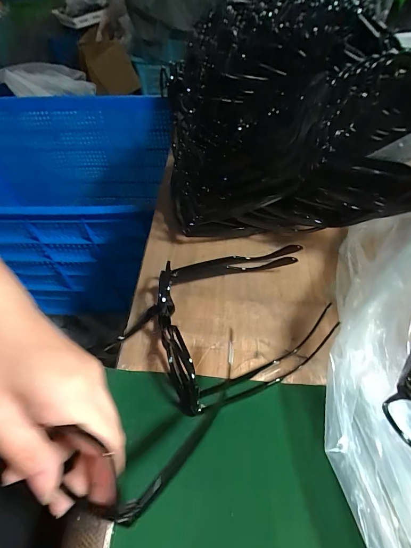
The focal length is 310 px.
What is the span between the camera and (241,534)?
0.226 meters

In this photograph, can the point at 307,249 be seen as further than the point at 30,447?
Yes

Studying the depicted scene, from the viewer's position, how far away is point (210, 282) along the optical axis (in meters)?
0.365

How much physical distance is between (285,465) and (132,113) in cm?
83.9

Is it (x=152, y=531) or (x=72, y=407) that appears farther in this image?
(x=152, y=531)

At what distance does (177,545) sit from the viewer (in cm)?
22.4

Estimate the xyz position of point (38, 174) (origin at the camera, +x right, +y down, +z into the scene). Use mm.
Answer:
(-515, -307, 971)

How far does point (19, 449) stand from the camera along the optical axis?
0.529 feet

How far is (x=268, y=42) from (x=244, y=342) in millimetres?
415

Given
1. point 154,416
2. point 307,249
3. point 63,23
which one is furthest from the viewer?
point 63,23

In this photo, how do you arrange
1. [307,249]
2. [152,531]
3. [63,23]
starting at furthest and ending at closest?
[63,23] → [307,249] → [152,531]

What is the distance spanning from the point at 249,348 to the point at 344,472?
12.7cm

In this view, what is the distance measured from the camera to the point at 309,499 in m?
0.232

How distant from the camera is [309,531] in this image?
0.728ft

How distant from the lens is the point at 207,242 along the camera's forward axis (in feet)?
1.315

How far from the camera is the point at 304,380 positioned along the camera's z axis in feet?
0.967

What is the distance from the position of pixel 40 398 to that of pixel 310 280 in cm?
29.8

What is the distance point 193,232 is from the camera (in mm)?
397

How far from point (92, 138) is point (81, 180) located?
0.152 m

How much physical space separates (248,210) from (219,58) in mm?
278

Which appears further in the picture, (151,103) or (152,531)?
(151,103)

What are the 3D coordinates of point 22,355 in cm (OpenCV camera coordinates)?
(-9.4, 4.2, 16.2)

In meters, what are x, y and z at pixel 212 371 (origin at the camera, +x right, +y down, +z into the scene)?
(0.007, 0.092, 0.299)
